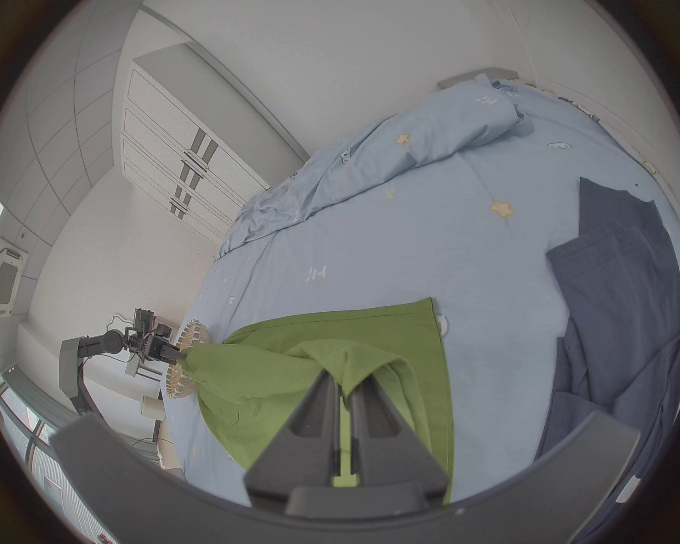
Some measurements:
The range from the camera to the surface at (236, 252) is 34 inches.
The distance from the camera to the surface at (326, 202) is 19 inches.
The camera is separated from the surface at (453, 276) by 8 inches.
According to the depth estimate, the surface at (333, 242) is 15 inches from the camera.
